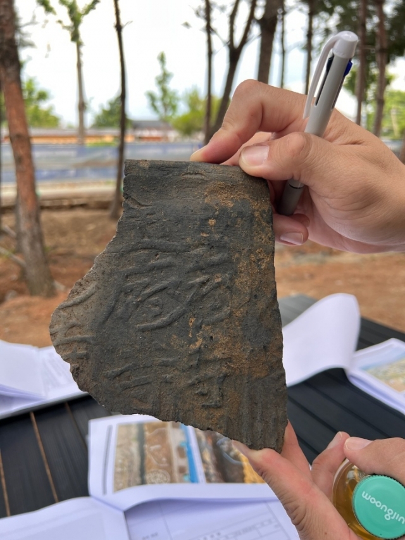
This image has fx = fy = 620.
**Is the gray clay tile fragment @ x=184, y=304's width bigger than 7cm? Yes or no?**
Yes

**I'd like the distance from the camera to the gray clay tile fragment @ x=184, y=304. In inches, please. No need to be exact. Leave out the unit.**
16

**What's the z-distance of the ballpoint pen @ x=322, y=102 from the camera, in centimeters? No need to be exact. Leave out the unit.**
42

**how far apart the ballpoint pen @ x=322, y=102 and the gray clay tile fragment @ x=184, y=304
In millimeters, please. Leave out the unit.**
166

